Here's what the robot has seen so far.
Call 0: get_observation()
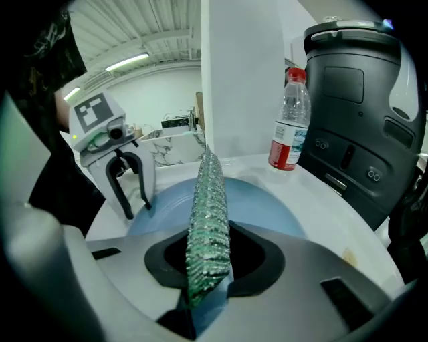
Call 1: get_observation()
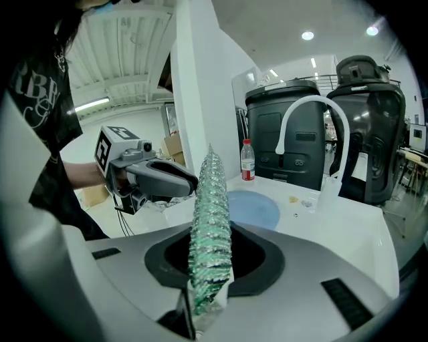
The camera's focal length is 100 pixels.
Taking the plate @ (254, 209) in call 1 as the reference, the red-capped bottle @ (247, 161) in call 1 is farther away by 3.4 inches.
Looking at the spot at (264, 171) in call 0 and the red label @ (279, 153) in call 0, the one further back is the spot at (264, 171) in call 0.
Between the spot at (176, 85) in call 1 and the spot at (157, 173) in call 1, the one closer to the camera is the spot at (157, 173) in call 1.
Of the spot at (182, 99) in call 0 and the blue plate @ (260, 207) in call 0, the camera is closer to the blue plate @ (260, 207) in call 0.
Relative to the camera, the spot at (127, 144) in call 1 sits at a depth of 5.4 inches.
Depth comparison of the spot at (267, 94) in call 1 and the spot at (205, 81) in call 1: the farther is the spot at (267, 94) in call 1.
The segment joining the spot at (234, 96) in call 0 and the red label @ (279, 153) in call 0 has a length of 7.7 inches.
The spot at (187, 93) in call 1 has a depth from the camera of 19.0 inches.
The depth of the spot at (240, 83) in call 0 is 8.5 inches.
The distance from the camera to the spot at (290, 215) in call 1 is 11.3 inches.
